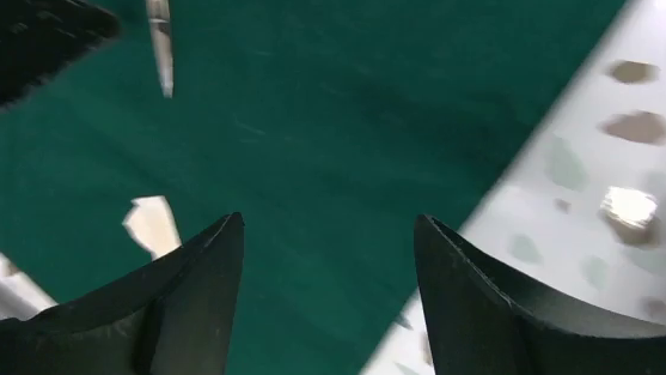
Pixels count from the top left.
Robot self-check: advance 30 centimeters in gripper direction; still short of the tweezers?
no
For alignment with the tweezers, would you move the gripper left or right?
left
